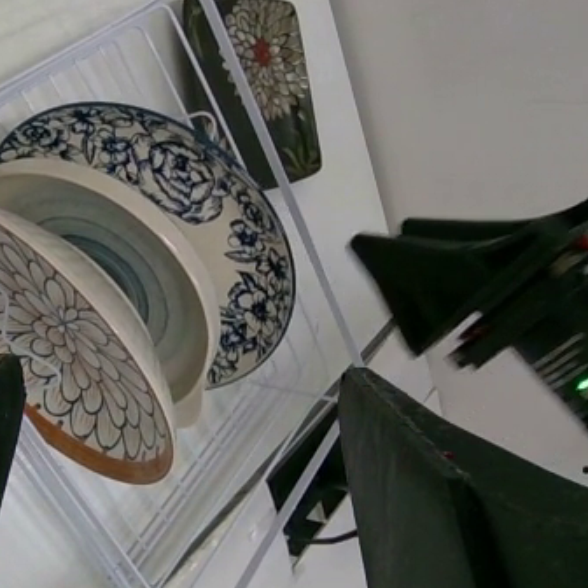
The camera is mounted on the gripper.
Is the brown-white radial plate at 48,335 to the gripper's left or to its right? left
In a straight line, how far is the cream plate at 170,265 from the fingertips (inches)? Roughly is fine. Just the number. 9
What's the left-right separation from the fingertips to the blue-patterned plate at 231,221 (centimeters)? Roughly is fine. right 2
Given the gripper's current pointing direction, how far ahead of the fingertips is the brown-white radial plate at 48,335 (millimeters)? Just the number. 170
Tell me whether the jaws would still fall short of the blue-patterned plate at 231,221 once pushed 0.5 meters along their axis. No.
